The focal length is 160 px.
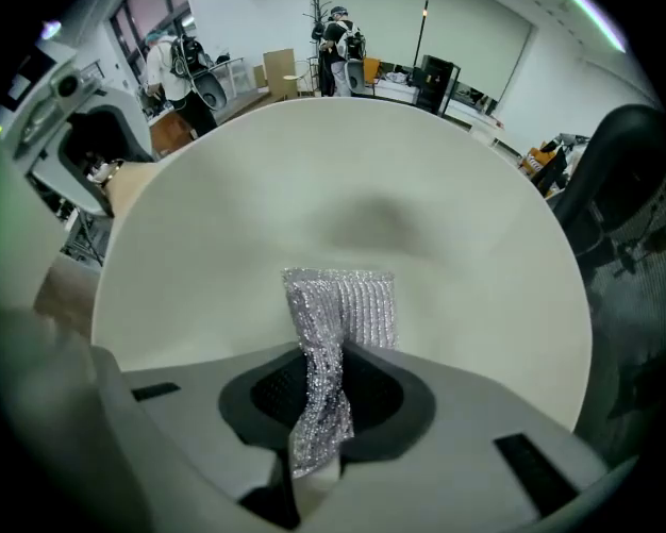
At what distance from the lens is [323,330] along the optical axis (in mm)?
98

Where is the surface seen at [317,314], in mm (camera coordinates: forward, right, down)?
(100, -10, 31)

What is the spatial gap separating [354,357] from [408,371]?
0.108ft

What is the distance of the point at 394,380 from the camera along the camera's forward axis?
0.192ft

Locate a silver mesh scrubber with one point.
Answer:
(336, 313)

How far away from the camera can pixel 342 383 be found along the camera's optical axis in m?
0.094

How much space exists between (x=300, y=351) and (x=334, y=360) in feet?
0.075

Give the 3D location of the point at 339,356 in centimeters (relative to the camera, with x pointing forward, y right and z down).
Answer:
(9.6, 0.4, 5.9)

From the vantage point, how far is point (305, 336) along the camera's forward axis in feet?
0.316

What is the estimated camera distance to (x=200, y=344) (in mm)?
136

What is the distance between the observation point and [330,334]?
0.324ft

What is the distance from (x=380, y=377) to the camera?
66mm

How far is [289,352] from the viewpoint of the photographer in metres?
0.086
